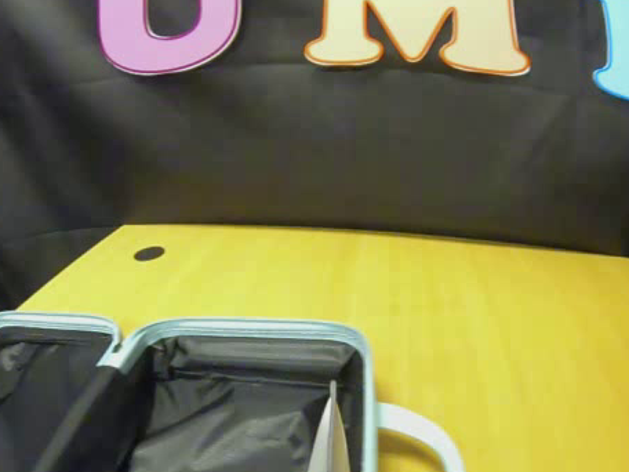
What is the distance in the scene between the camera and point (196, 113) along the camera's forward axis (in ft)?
2.363

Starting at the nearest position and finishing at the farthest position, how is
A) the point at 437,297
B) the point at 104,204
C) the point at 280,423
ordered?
the point at 280,423 → the point at 437,297 → the point at 104,204

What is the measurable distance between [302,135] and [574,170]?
0.456 meters

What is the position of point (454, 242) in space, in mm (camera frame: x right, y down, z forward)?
(244, 6, 750)

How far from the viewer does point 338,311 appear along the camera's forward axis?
548 millimetres

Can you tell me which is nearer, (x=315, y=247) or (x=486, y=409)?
(x=486, y=409)

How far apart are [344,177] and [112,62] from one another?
48.3cm

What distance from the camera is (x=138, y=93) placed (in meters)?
0.712

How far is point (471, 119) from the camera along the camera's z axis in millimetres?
652

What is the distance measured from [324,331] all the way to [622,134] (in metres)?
0.632

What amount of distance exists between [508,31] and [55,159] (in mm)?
850

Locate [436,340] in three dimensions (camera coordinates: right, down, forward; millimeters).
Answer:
(142, 134, 484)

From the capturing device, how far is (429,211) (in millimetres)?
740

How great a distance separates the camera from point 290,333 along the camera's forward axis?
1.263ft

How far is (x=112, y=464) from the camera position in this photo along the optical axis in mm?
266

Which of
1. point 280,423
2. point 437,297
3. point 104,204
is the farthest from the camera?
point 104,204

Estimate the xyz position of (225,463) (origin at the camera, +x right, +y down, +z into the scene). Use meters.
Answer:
(-0.073, 0.198, 0.298)

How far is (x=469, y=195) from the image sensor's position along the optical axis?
71.3cm

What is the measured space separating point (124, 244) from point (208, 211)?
17.2 centimetres

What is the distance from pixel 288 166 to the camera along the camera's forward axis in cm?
74.6

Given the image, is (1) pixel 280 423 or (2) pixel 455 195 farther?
(2) pixel 455 195

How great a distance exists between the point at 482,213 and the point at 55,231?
2.849ft
